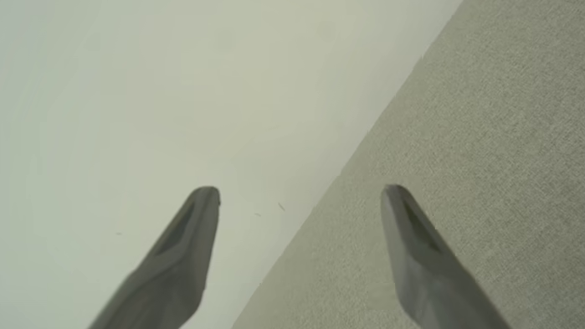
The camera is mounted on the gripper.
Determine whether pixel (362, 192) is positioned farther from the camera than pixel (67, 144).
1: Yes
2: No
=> 2
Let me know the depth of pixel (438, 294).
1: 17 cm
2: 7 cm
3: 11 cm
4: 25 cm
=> 2
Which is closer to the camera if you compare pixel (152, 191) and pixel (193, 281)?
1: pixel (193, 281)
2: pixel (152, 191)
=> 1
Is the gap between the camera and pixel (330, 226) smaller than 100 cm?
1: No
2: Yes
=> 2
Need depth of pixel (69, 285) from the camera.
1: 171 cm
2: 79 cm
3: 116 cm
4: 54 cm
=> 2
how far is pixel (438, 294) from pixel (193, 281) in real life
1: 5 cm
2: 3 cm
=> 1
